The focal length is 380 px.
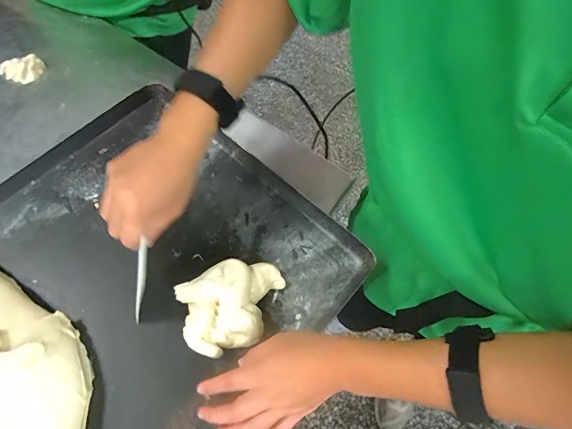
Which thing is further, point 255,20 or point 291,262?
point 291,262

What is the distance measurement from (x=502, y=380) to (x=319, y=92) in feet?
4.713

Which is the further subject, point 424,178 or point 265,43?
point 265,43

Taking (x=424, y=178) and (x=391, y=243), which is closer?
(x=424, y=178)

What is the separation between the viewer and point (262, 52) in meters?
0.353

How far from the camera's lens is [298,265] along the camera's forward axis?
0.456 metres

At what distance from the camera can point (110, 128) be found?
0.510 meters

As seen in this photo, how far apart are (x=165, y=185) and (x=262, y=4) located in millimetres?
181

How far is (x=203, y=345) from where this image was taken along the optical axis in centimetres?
38.7

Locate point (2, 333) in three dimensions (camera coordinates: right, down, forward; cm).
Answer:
(-26.2, 11.0, 34.8)

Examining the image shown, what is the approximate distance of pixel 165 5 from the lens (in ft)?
2.074

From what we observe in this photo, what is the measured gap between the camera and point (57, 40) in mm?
579

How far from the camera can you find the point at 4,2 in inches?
24.26

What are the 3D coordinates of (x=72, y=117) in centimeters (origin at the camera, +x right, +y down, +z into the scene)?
(-29.3, -13.3, 51.5)

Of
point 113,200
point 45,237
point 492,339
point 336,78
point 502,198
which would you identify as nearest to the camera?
point 502,198

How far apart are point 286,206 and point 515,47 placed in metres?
0.319

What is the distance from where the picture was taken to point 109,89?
54.3cm

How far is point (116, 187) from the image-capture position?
331mm

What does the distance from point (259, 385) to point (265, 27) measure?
0.320 meters

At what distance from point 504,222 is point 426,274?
184mm

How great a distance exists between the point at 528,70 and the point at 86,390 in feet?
1.418

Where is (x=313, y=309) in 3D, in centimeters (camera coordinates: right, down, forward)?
(3.0, 10.7, 43.5)

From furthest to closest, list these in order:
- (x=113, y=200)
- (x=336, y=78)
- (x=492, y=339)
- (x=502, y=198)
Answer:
(x=336, y=78)
(x=113, y=200)
(x=492, y=339)
(x=502, y=198)
